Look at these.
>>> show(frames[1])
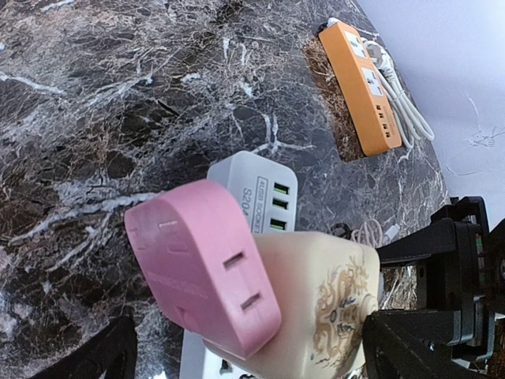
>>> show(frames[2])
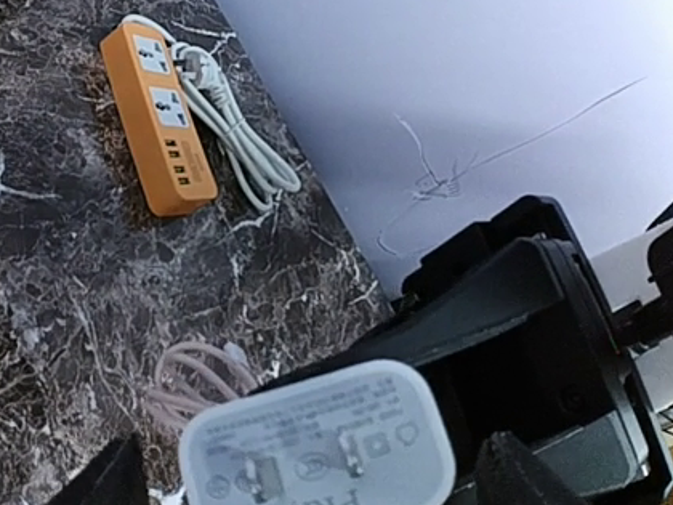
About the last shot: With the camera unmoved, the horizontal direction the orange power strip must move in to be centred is right.
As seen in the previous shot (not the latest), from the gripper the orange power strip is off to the right.
